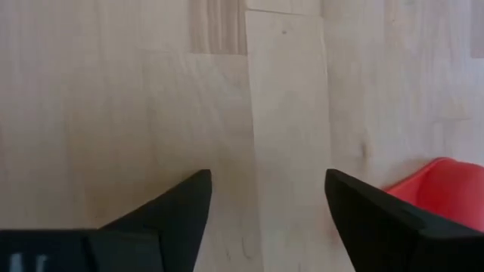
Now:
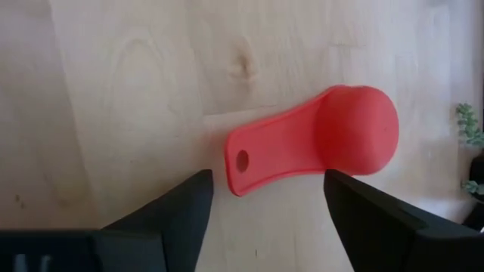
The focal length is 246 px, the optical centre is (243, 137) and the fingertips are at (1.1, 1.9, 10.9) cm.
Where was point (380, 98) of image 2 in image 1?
[481, 174]
